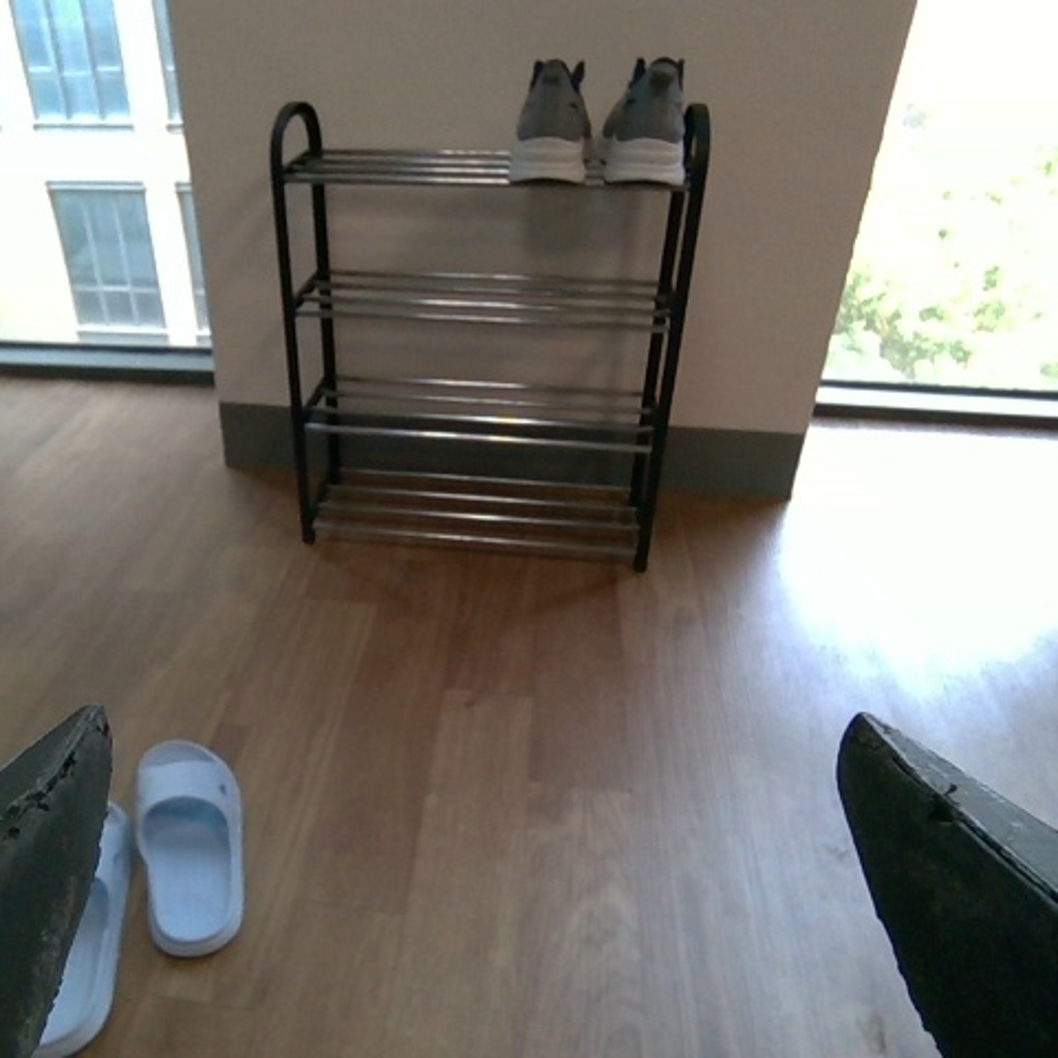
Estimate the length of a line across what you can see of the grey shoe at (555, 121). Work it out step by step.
Real size: about 7.3 cm
Edge pixels: (521, 118), (589, 125)
Size in the image = sqrt((589 - 521)^2 + (125 - 118)^2) = 68 px
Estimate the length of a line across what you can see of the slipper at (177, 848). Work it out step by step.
Real size: about 8.3 cm
Edge pixels: (140, 849), (241, 847)
Size in the image = sqrt((241 - 140)^2 + (849 - 847)^2) = 101 px
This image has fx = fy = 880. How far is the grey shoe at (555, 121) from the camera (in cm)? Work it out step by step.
Distance from the camera = focal length * real size / size in the image = 880 * 7.3 / 68 = 94.5 cm
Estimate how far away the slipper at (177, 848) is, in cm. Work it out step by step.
Distance from the camera = focal length * real size / size in the image = 880 * 8.3 / 101 = 72.3 cm
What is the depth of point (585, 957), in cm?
66.4
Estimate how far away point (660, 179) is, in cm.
89.5
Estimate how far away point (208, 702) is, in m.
0.889
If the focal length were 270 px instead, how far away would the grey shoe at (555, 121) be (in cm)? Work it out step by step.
Distance from the camera = focal length * real size / size in the image = 270 * 7.3 / 68 = 29.0 cm
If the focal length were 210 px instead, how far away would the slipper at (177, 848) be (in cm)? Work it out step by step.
Distance from the camera = focal length * real size / size in the image = 210 * 8.3 / 101 = 17.3 cm
